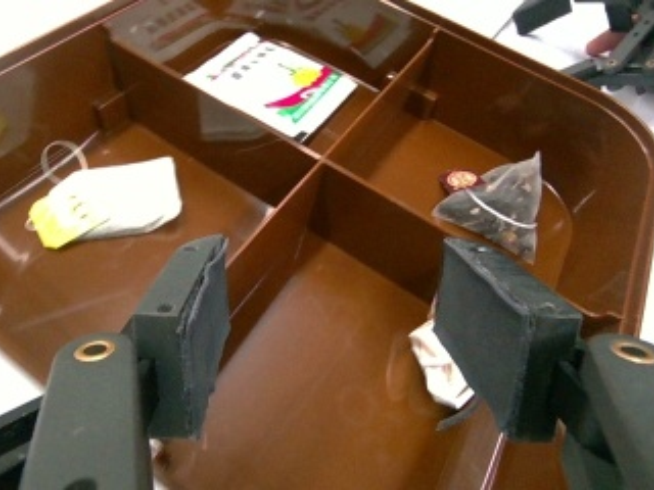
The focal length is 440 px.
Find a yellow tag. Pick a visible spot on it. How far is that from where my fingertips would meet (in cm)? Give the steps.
Where the fingertips would meet: at (334, 270), depth ≈ 11.2 cm
Yellow tag: at (64, 219), depth ≈ 19.6 cm
Forward = object depth − fingertip depth = 19.6 − 11.2 = 8.4 cm
Right of the fingertips ≈ -11.2 cm
Down from the fingertips ≈ -1.8 cm
Straight-line distance = √(forward² + right² + down²) = √(8.4² + (-11.2)² + (-1.8)²) = 14.1 cm
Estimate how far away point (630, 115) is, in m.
0.209
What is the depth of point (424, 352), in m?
0.177
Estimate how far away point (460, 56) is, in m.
0.243
